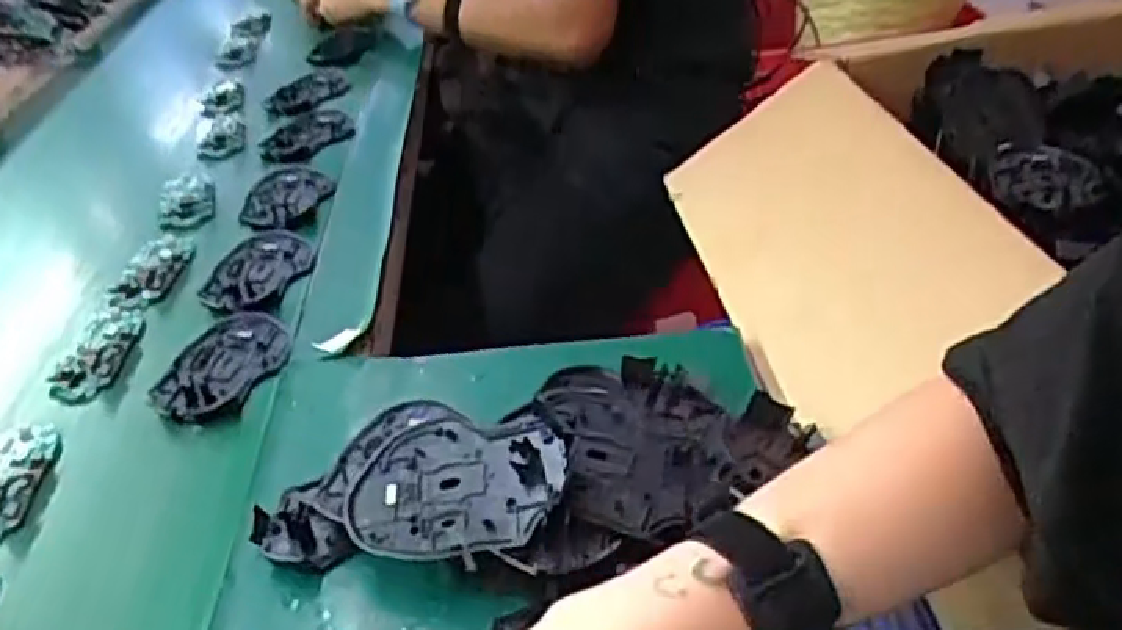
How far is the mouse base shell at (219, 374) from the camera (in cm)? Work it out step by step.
Edges: (169, 420), (275, 317)
Real size ≈ 9.9 cm
Apparent size = √((275 - 169)² + (420 - 317)²) = 148 px
Focal length ≈ 990 px
Depth = focal length · real size / apparent size = 990 · 9.9 / 148 = 66.2 cm
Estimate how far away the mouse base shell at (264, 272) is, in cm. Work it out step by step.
Edges: (215, 313), (299, 235)
Real size ≈ 8.8 cm
Apparent size = √((299 - 215)² + (313 - 235)²) = 115 px
Depth = focal length · real size / apparent size = 990 · 8.8 / 115 = 75.8 cm
